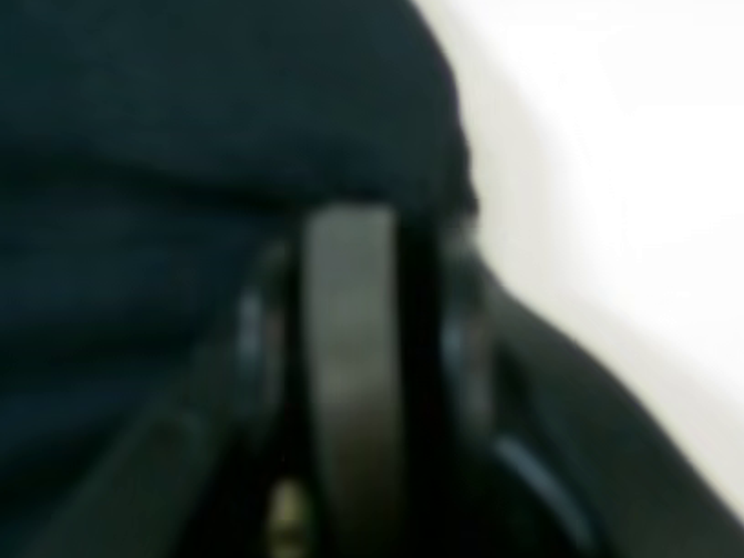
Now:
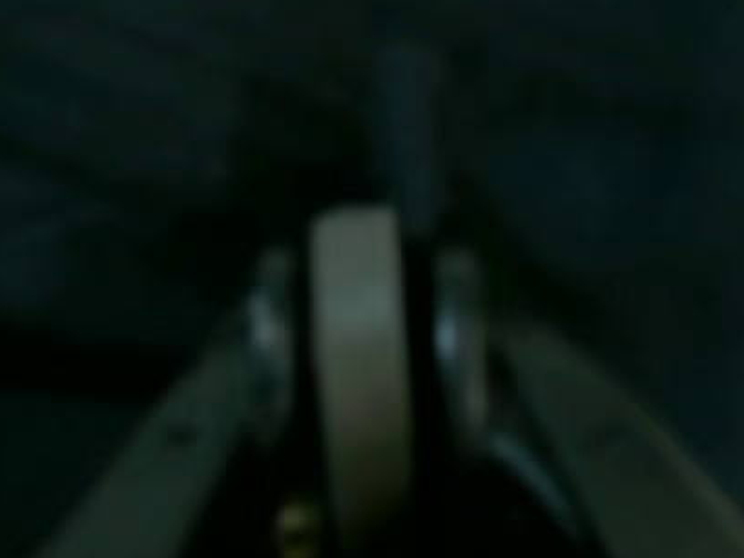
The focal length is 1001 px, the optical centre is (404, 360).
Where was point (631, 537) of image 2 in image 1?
on the gripper
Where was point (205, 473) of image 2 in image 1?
on the gripper
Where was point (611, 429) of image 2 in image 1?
on the gripper
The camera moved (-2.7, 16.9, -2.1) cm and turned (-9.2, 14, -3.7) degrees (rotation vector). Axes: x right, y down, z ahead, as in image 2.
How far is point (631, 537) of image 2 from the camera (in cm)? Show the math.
Same point in image 1: it moves with the camera, so can't triangulate
Estimated depth: about 7.1 cm
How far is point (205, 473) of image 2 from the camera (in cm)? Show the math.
Same point in image 1: it moves with the camera, so can't triangulate
Estimated depth: about 8.0 cm
